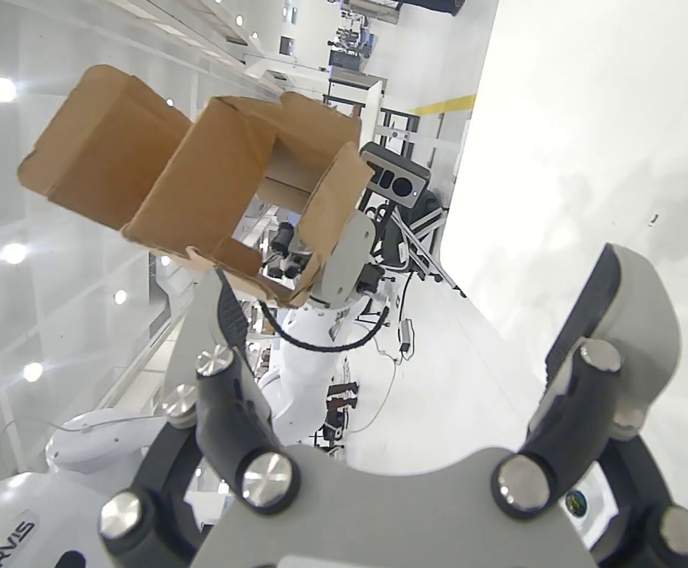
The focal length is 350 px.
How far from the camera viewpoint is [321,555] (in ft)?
0.180

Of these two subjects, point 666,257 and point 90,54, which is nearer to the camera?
point 666,257

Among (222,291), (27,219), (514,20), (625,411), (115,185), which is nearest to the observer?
(625,411)

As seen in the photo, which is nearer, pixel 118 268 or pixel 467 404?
pixel 467 404

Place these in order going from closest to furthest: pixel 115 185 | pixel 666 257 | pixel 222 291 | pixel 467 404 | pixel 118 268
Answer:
pixel 222 291, pixel 115 185, pixel 666 257, pixel 467 404, pixel 118 268

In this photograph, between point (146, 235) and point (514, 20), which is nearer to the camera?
point (146, 235)

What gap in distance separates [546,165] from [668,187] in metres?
0.177

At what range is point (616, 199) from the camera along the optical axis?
0.961 ft

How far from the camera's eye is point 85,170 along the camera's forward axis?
183mm

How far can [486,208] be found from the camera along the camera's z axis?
0.544 m

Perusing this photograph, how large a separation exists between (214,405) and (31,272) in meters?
5.661

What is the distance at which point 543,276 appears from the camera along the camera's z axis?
389 mm

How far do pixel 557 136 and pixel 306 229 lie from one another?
15.55 inches

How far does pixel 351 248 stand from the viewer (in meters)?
0.223

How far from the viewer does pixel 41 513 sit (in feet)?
1.162

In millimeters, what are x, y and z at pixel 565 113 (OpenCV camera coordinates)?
(276, -209, 379)

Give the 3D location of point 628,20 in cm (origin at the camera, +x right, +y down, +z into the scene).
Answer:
(30.0, -27.7, 29.7)

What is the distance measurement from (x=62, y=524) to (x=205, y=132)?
1.319 feet

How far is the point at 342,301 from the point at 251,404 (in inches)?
5.75

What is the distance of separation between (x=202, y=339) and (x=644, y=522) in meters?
0.104

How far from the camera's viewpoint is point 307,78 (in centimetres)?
642.0

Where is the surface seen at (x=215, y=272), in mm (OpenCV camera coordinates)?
(-40, -4, 119)

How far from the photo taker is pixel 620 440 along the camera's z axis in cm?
7.0
